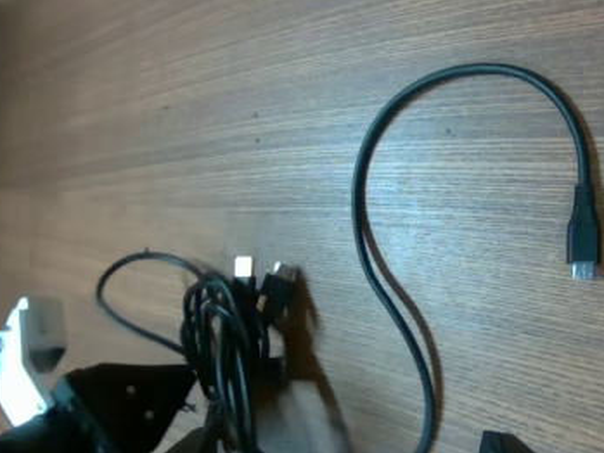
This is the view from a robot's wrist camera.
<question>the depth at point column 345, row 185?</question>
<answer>37.0 centimeters</answer>
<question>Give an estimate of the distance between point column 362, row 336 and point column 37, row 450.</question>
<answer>19.0 centimeters</answer>
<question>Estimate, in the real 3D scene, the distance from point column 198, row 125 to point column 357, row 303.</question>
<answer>23.2 centimeters</answer>
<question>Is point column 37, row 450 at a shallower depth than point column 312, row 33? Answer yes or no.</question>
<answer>Yes</answer>
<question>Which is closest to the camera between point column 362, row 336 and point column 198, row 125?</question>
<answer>Point column 362, row 336</answer>
